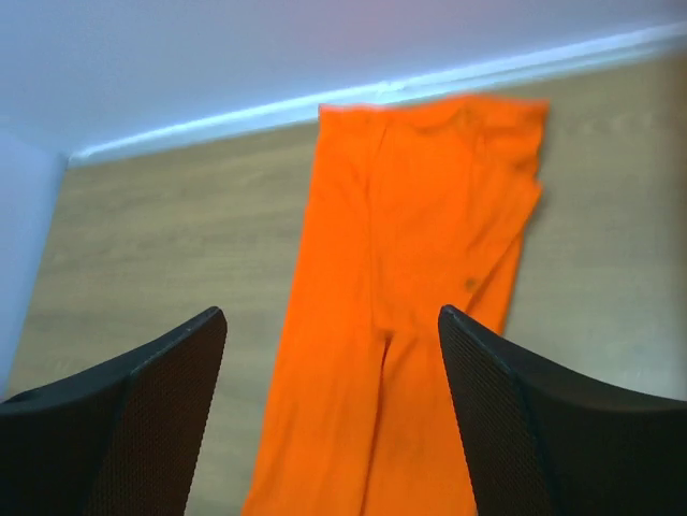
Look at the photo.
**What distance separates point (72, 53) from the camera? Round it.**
~47cm.

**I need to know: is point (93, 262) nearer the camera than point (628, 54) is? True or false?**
False.

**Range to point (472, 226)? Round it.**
~37cm.

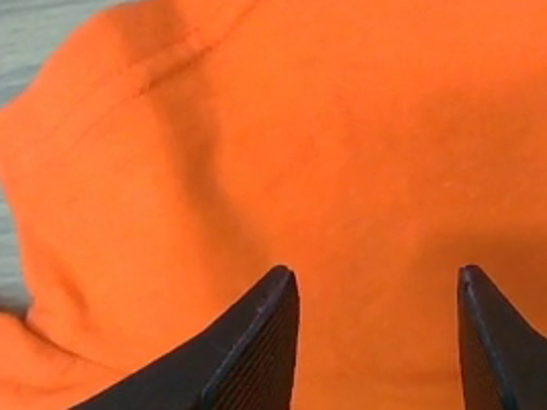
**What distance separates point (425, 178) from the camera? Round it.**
~19cm.

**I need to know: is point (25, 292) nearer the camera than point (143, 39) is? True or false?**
False.

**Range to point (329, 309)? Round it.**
~20cm.

